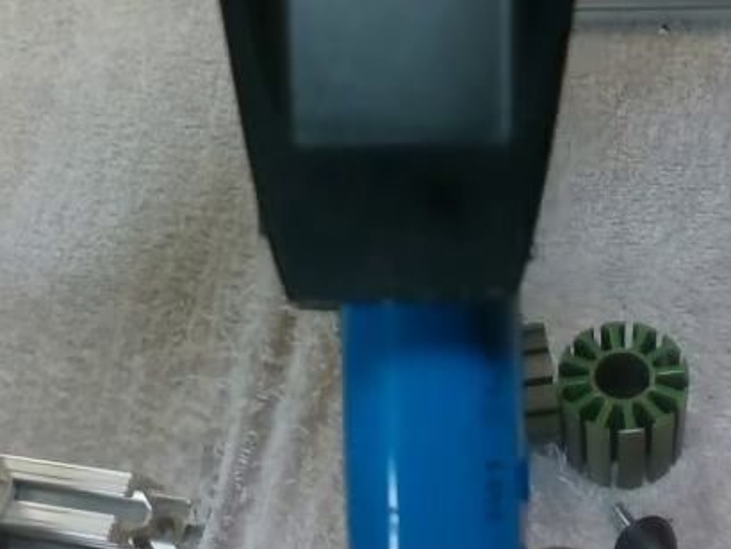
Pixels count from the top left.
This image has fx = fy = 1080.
Query: depth of the blue cylinder at pixel [432, 499]
Result: Roughly 10.8 cm from the viewpoint.
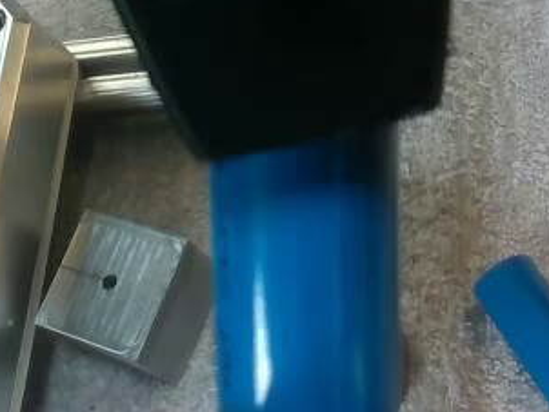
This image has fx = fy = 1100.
Query: depth of the mat at pixel [499, 173]
Result: Roughly 32.8 cm from the viewpoint.
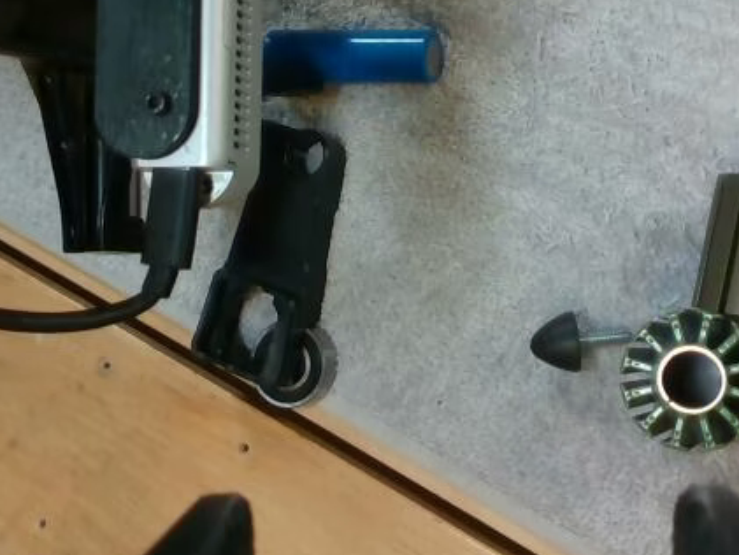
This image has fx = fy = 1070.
Query: depth of the small black cone at pixel [562, 339]
Result: Roughly 33.6 cm from the viewpoint.
